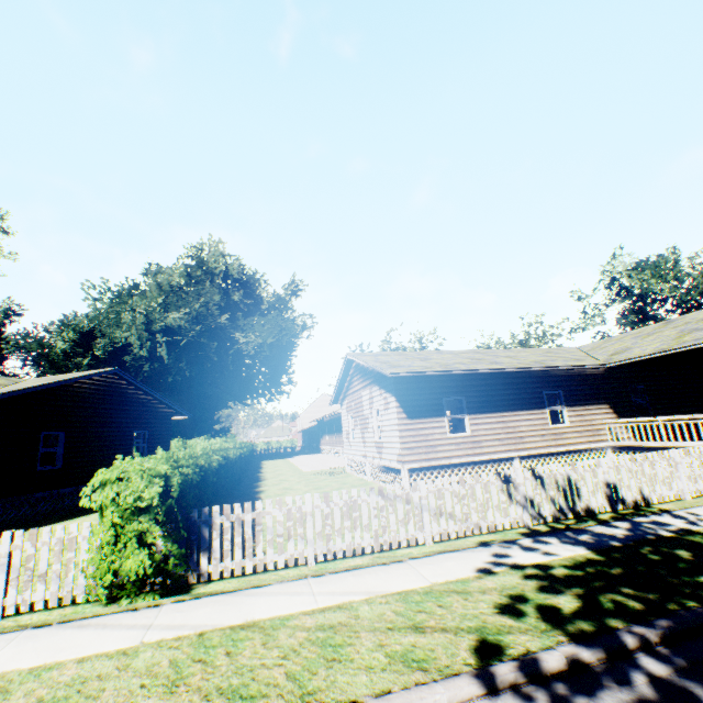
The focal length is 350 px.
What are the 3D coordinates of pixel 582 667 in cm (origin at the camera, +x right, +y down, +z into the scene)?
(230, 314, 349)

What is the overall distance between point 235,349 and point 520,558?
130 feet

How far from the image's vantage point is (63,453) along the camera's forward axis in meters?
15.7

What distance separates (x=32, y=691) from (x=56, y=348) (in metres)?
43.2

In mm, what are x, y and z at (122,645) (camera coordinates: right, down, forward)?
(-2851, 3657, 4375)

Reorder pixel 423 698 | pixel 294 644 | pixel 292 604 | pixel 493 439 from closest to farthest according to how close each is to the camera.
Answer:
pixel 423 698 → pixel 294 644 → pixel 292 604 → pixel 493 439

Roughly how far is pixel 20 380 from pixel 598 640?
24.9 meters

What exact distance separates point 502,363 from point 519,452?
12.5 ft

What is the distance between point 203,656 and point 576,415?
55.4 ft

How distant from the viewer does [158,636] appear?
451cm

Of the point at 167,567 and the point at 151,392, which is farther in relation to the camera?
the point at 151,392

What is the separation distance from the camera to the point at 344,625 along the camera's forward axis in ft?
14.4

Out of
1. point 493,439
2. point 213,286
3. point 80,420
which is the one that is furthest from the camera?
point 213,286

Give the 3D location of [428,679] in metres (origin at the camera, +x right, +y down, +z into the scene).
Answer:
(0.73, 3.11, 3.33)

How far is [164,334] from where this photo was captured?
35.8m

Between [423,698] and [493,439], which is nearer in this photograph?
[423,698]

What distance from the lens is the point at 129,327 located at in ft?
118

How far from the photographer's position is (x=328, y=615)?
4664 millimetres

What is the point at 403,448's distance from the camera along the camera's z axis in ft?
45.0

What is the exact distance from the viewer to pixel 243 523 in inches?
427

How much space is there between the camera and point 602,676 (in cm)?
336

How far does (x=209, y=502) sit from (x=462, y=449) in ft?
31.6
